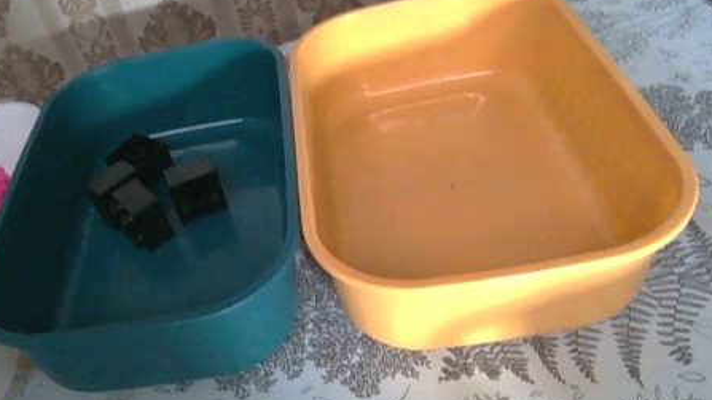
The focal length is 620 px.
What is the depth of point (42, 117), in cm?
40.2
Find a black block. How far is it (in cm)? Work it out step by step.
Location: (193, 184)
Edges: (186, 163), (204, 214)
Size in pixels = √((204 − 186)² + (214 − 163)²) = 54 px
Real size ≈ 3.4 cm
Distance = focal length × real size / size in pixels = 620 × 3.4 / 54 = 39.0 cm
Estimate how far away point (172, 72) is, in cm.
43.7
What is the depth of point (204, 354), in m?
0.283
